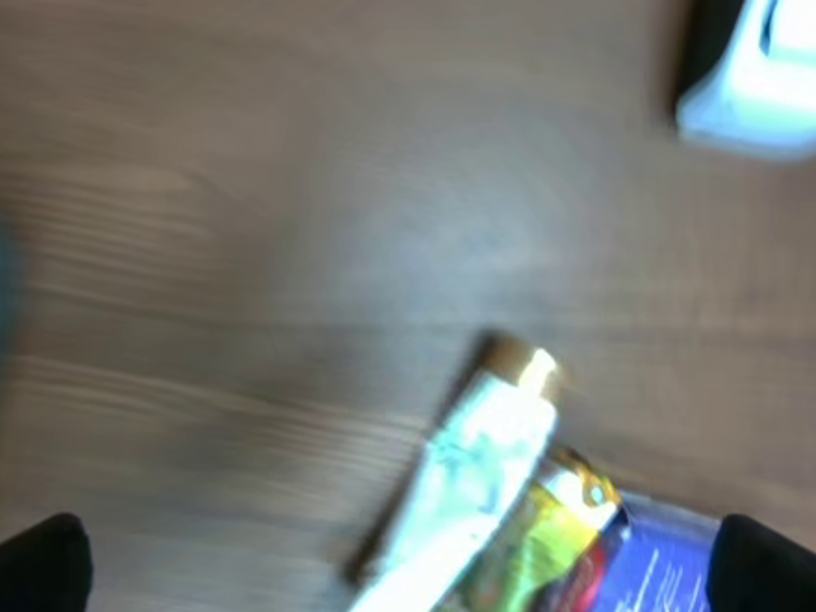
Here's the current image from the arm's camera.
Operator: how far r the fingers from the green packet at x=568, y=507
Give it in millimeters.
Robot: 266 millimeters
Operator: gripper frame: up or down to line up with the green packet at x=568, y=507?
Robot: down
